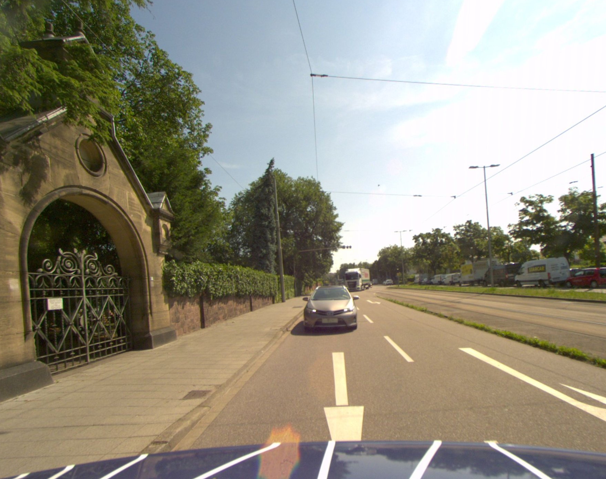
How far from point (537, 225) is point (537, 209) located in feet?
5.63

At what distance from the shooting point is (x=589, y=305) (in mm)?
12104

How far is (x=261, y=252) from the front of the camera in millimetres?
31138

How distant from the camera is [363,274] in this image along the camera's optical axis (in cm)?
5352

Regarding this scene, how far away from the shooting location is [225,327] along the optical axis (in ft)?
40.3

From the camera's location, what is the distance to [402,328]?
10.2 meters

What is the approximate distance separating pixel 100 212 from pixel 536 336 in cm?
1074

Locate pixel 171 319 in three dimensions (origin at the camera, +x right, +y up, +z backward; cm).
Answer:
(-385, -239, -938)

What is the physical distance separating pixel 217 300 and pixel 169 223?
4.46 metres

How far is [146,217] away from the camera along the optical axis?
851 cm

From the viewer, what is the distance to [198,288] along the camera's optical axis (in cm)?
1097

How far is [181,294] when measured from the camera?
9.78 meters

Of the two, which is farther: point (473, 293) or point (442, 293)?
point (442, 293)

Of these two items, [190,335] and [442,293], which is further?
[442,293]

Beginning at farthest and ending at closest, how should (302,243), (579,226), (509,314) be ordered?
(302,243) → (579,226) → (509,314)

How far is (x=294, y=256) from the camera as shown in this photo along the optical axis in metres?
37.7

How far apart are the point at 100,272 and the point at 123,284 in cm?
189

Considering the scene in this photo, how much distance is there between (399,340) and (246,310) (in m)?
10.7

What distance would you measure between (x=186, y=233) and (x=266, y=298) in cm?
1306

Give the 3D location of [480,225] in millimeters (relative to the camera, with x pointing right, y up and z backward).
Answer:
(27349, 2125, -46692)

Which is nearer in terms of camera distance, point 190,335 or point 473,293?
point 190,335

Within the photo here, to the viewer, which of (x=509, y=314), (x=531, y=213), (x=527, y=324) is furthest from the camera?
(x=531, y=213)

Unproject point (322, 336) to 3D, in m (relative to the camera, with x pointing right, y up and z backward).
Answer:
(0.62, -3.06, -9.56)
